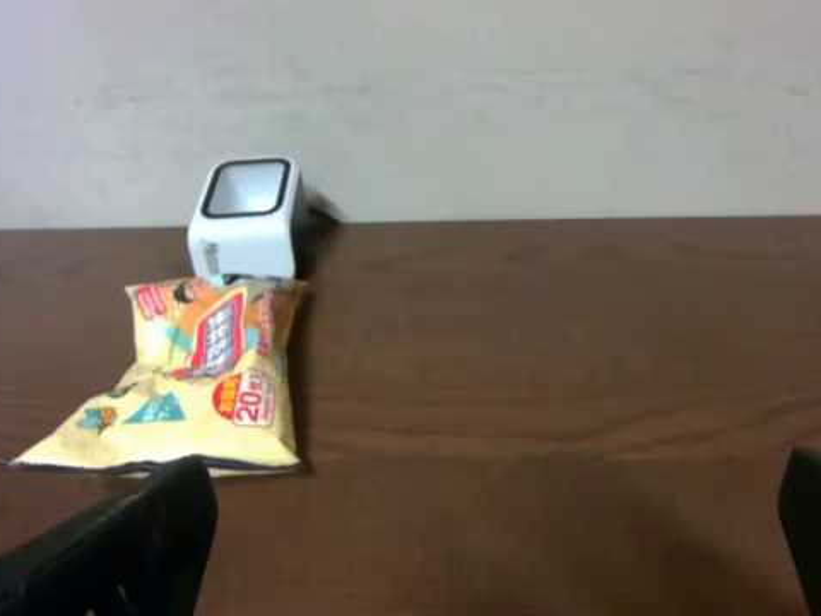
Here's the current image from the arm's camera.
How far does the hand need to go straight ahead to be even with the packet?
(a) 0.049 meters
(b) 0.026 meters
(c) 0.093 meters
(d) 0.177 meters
d
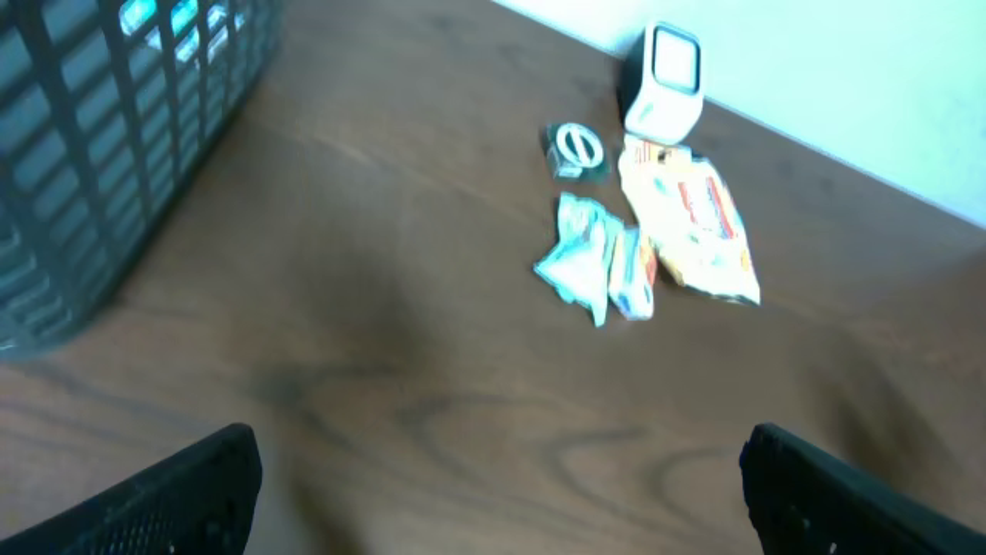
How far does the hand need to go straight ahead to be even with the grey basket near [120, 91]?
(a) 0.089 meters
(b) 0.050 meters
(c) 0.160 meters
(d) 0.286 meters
c
